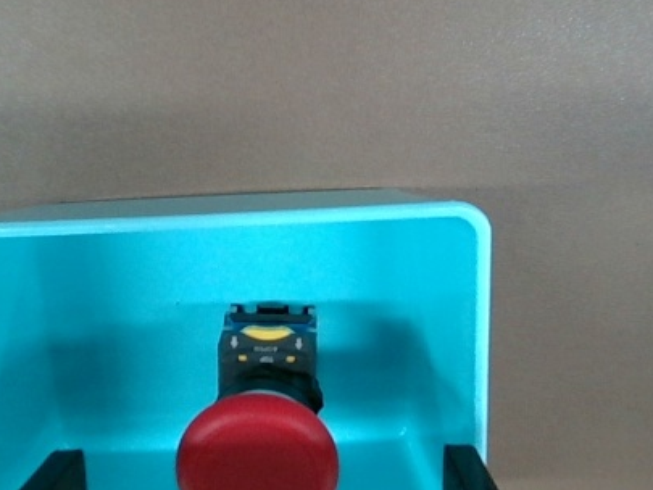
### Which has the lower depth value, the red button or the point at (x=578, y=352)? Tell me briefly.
The red button, I think.

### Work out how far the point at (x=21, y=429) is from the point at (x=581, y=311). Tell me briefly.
Approximately 19.0 centimeters.

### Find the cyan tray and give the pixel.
(x=173, y=253)

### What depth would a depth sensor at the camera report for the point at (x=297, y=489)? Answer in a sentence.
Its depth is about 14.3 centimeters.

